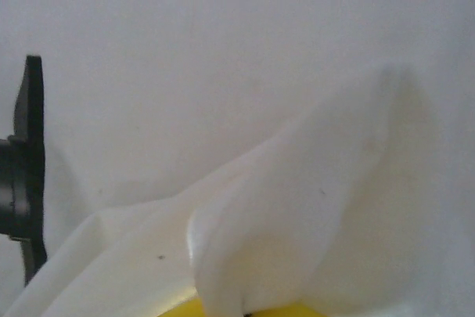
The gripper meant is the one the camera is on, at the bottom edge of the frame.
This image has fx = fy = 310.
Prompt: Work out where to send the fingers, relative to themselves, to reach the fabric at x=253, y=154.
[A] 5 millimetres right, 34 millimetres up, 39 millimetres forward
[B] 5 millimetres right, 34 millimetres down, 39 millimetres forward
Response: [A] 5 millimetres right, 34 millimetres up, 39 millimetres forward

